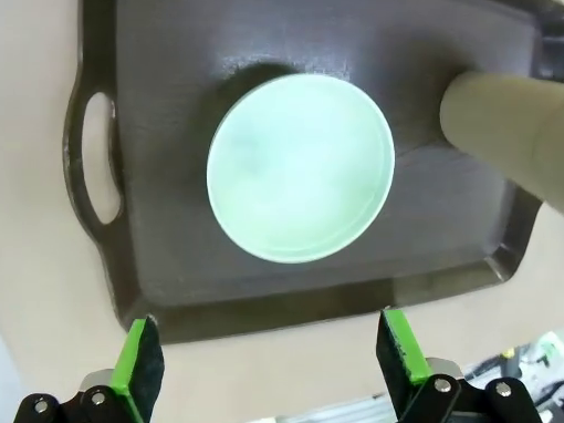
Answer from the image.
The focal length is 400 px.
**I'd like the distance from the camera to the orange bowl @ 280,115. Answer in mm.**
not found

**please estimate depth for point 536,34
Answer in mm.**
292 mm

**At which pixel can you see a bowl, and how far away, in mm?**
300,168, 249 mm

